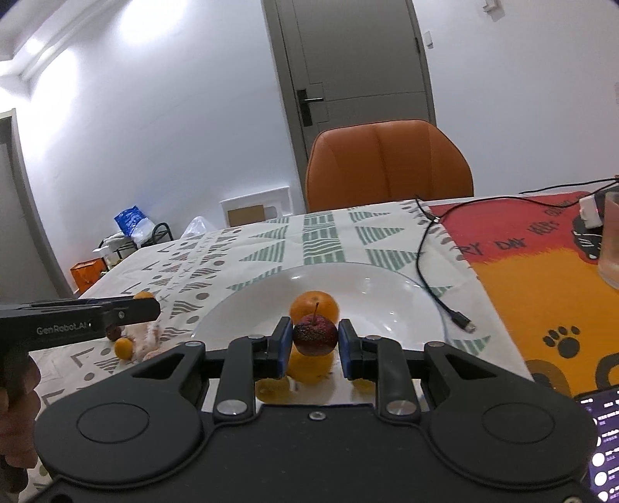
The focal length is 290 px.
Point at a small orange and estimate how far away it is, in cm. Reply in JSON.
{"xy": [304, 304], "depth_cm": 24.4}
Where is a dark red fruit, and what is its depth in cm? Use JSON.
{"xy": [314, 334], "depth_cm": 12.0}
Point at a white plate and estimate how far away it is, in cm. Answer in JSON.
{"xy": [381, 301], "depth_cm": 25.3}
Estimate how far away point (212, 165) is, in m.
1.70
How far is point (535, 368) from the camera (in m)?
0.17
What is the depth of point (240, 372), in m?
0.07
